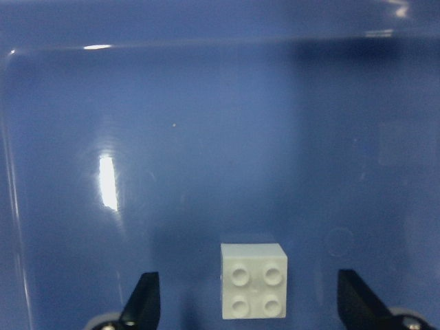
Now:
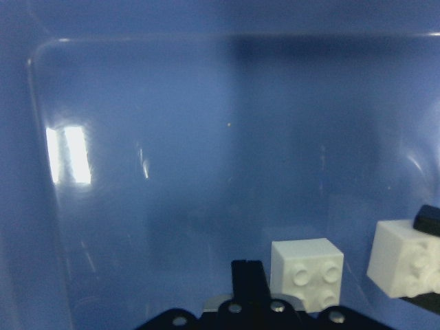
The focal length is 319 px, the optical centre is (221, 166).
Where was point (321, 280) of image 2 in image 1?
[263, 282]
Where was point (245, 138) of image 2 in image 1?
[191, 140]
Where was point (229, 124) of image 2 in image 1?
[174, 125]
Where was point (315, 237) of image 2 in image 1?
[268, 242]
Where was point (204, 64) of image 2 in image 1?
[151, 72]
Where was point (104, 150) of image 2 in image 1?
[61, 150]
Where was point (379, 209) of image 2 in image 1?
[336, 215]
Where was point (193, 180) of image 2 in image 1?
[142, 180]
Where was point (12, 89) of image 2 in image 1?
out of view
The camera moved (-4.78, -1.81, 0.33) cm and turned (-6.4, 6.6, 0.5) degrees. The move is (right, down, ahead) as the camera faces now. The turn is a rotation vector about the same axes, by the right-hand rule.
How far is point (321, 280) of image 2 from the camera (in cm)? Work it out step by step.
In image 1: (263, 282)
Lens distortion: small
With the camera's turn undone = (263, 282) rotated by (6.4, -6.6, -0.5) degrees = (226, 242)
Shift in x = 226 - 321 = -95 px
Pixels from centre = 226 - 221 = 5 px
Depth = (focal length × move right - pixels from centre × move ahead) / shift = (319 × (-4.78) - 5 × 0.33) / (-95) = (-1524.82 - 1.65) / (-95) = -1526.47 / (-95) = 16.1 cm
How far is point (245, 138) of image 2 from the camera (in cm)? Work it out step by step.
In image 1: (191, 140)
Lens distortion: small
With the camera's turn undone = (191, 140) rotated by (6.4, -6.6, -0.5) degrees = (152, 103)
Shift in x = 152 - 245 = -93 px
Pixels from centre = 152 - 221 = -69 px
Depth = (focal length × move right - pixels from centre × move ahead) / shift = (319 × (-4.78) - (-69) × 0.33) / (-93) = (-1524.82 - (-22.77)) / (-93) = -1502.05 / (-93) = 16.2 cm
